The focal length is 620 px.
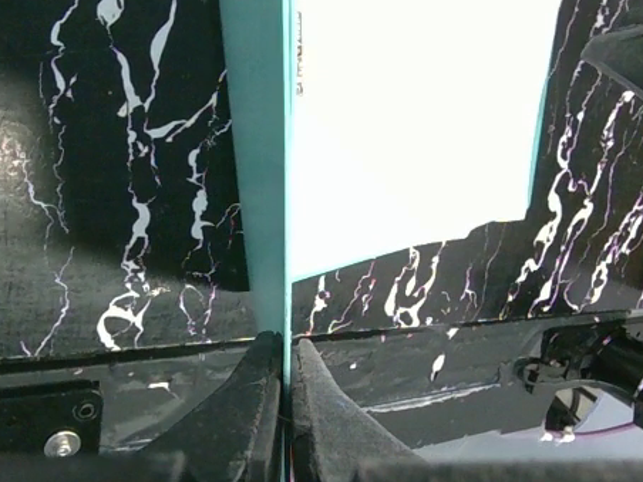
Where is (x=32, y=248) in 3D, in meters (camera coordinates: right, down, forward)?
(-0.145, 0.004, 0.300)

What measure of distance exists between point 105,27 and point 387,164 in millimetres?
190

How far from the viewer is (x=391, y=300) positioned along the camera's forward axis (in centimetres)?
45.3

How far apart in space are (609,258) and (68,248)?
19.19 inches

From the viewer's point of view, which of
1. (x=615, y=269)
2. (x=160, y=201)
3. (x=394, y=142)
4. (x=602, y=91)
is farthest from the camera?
(x=615, y=269)

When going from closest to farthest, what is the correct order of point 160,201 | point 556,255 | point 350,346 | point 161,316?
point 160,201 → point 161,316 → point 350,346 → point 556,255

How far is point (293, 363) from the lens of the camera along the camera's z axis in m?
0.118

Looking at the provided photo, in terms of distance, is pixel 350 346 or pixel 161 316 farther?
pixel 350 346

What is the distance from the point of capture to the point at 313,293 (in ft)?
1.346

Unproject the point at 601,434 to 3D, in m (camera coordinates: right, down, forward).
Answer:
(0.328, 0.228, 0.723)

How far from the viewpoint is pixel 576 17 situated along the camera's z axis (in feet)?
1.463

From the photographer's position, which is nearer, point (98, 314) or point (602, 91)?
point (98, 314)

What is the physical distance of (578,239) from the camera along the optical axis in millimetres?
549

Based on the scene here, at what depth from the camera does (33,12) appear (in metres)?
0.266

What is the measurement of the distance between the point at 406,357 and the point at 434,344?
0.095ft

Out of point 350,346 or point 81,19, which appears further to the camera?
point 350,346

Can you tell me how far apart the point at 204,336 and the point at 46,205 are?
127mm

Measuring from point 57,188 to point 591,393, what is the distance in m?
0.590

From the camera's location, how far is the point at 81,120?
29.2 centimetres

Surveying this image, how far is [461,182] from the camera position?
44.4 cm

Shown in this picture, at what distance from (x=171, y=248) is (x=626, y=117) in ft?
1.293

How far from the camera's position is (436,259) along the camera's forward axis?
46.1 cm

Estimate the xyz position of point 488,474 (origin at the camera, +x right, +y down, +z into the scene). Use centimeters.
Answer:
(0.9, 1.3, 3.3)
